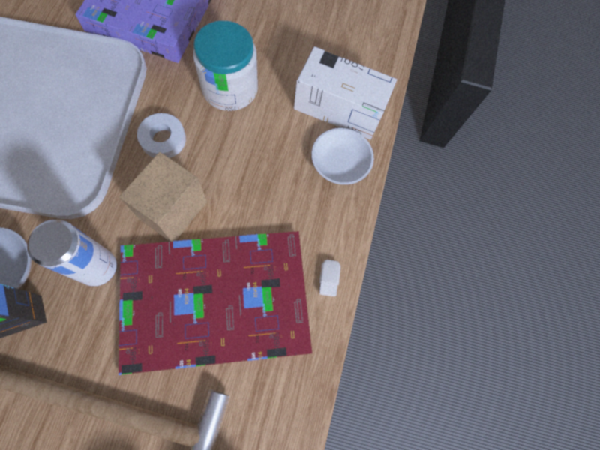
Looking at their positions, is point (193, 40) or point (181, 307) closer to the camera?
point (181, 307)

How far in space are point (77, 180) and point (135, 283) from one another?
184 mm

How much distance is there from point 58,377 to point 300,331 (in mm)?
315

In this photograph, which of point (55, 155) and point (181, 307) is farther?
point (55, 155)

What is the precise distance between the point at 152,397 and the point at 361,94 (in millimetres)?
501

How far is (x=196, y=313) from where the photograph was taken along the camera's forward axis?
56.5 centimetres

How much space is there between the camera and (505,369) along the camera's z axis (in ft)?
4.055

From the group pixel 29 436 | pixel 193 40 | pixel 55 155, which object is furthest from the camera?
pixel 193 40

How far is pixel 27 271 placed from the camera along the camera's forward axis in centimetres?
54.6

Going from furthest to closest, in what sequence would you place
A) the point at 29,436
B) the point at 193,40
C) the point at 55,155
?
the point at 193,40 → the point at 55,155 → the point at 29,436

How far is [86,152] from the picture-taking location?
63.5 cm

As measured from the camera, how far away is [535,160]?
145.7 centimetres

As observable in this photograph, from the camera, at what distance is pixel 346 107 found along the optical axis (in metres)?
0.627

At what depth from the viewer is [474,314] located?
50.33 inches

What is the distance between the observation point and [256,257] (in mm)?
593

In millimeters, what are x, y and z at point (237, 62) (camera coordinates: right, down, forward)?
(-86, -223, 583)

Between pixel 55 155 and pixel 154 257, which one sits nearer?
pixel 154 257

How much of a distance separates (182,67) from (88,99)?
15.6 centimetres

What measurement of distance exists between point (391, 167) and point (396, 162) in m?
0.026

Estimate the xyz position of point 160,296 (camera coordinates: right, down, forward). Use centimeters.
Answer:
(-18.6, 9.6, 56.8)

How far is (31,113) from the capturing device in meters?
0.648

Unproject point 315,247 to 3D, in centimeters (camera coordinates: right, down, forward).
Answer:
(2.2, 3.3, 61.8)

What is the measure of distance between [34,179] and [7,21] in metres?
0.286
